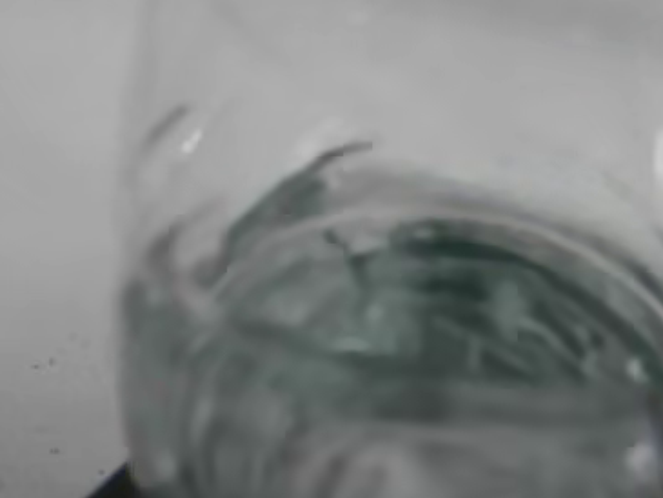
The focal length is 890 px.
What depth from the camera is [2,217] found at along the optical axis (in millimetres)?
248

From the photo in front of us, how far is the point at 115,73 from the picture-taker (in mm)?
326

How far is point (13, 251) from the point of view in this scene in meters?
0.23

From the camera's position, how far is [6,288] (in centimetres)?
22.2

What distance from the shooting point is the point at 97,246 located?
23.9 cm

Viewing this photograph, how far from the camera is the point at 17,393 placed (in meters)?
0.19

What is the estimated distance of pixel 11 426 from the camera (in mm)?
186

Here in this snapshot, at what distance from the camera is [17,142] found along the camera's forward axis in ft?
0.92

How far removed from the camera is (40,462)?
0.18 meters
